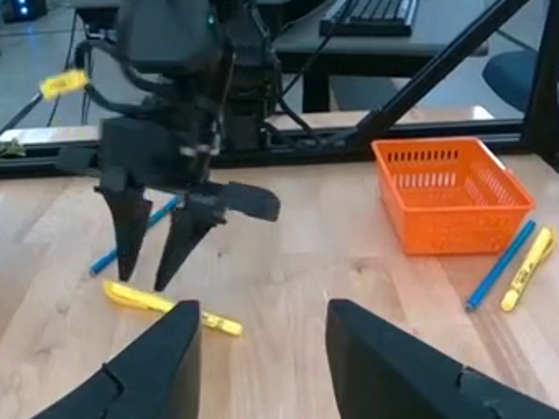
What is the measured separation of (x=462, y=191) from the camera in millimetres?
603

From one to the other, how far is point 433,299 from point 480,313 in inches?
1.44

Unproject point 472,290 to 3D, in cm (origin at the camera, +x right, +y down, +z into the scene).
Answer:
(16.1, 6.8, 46.5)

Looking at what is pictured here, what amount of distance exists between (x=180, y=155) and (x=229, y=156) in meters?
0.282

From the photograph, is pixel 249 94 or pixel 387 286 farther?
pixel 249 94

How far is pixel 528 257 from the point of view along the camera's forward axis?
0.491m

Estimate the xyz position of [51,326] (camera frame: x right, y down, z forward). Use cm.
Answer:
(-19.0, 9.7, 42.1)

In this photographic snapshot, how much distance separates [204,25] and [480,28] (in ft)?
1.276

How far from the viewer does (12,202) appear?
0.605 meters

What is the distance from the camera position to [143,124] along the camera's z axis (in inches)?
14.45

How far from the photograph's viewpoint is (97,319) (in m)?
0.428

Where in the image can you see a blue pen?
(107, 262)

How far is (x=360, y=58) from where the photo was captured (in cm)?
93.3

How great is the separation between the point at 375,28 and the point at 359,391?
931 millimetres

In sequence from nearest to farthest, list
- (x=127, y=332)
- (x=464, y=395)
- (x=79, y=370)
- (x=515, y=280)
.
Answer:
(x=464, y=395), (x=79, y=370), (x=127, y=332), (x=515, y=280)

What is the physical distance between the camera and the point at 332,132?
70.3 cm

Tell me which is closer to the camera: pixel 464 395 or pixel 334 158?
pixel 464 395

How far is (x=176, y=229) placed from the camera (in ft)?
1.329
